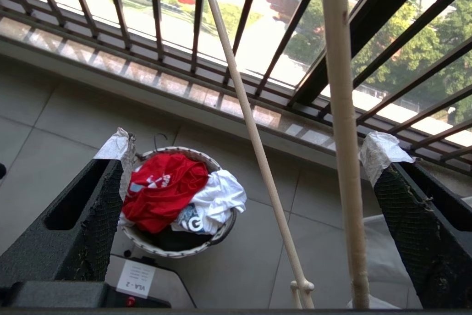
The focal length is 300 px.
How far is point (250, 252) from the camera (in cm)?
125.3
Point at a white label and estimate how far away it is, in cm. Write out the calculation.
Position in the image: (134, 278)
Opposite edges: (121, 274), (151, 283)
Apparent span = √((151 − 121)² + (283 − 274)²) = 31 px
True span ≈ 10.0 cm
Distance from the camera = focal length × true span / apparent span = 300 × 10.0 / 31 = 96.8 cm
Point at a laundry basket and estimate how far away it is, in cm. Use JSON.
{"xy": [178, 248], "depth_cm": 93.2}
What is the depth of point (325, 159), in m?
1.270
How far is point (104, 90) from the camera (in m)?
1.297
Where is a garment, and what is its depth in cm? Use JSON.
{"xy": [162, 186], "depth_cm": 87.8}
